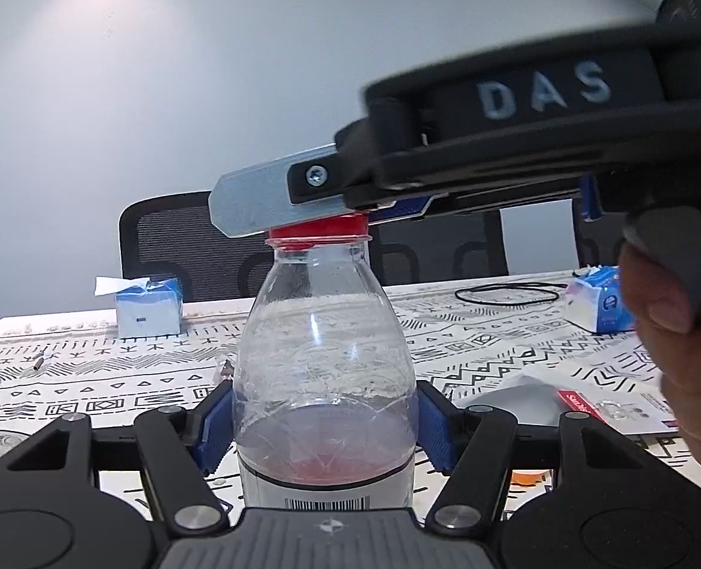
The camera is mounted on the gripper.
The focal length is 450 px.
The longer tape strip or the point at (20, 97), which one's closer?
Not in view
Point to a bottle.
(322, 389)
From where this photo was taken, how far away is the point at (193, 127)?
149.7 centimetres
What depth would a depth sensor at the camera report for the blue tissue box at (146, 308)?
58.5 centimetres
